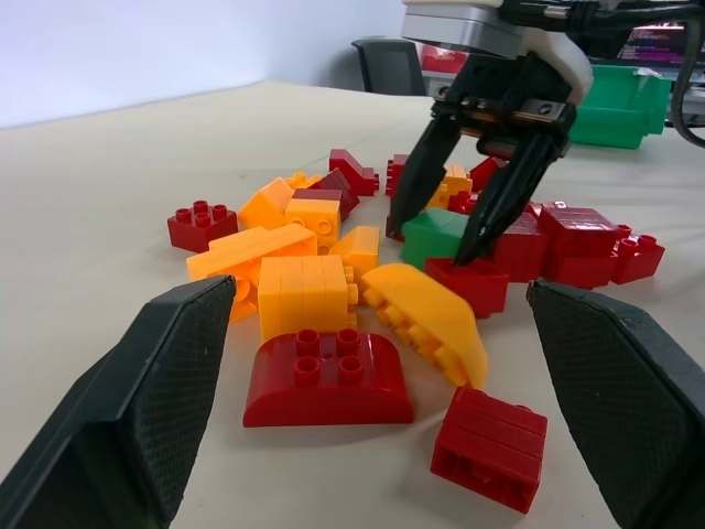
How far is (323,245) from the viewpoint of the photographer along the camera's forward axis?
0.813 feet

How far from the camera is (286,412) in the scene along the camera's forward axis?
0.146m

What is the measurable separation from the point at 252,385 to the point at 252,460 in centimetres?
2.6

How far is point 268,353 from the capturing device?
16.3 centimetres

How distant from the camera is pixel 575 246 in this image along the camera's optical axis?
22.2 cm

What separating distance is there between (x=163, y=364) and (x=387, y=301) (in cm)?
12.8

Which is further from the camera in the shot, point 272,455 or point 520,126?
point 520,126

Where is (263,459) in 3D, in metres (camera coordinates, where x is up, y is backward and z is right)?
(-0.061, -0.136, -0.028)

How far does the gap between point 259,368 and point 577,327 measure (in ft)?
0.364

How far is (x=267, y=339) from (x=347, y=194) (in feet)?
0.514

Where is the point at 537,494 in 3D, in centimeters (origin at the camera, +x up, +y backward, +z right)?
(-6.8, -12.9, 5.5)

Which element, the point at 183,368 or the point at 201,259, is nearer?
the point at 183,368

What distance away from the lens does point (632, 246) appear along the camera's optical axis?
231mm

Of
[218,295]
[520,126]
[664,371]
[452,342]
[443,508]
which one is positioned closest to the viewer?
[664,371]

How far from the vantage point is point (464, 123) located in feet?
0.795

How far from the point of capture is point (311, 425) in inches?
5.84

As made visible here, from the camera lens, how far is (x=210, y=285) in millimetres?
90

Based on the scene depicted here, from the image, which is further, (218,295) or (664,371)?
(218,295)

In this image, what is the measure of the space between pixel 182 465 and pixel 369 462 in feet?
0.263

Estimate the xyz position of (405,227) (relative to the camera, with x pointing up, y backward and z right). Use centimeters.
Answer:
(2.1, -23.8, 2.9)

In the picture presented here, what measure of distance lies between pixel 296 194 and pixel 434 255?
100mm

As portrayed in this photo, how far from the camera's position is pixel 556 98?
0.215 meters

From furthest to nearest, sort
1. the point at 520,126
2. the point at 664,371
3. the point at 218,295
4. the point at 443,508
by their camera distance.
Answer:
the point at 520,126, the point at 443,508, the point at 218,295, the point at 664,371
